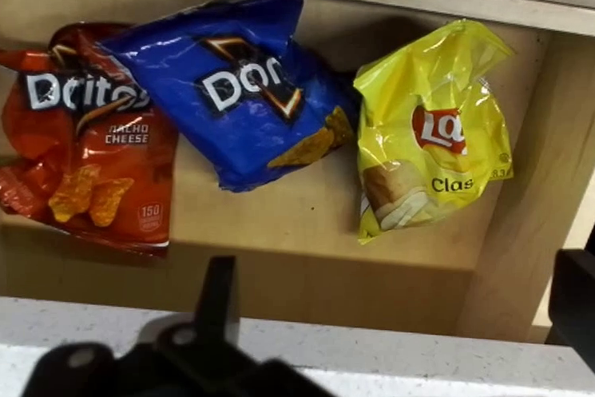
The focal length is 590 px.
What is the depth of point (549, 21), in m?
0.274
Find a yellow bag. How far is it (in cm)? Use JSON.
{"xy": [436, 128], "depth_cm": 33.3}
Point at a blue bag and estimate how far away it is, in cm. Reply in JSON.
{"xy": [247, 88], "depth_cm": 30.8}
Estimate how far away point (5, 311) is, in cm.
28.2
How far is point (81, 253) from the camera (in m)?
0.414
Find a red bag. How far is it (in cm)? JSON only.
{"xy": [89, 153], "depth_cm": 34.5}
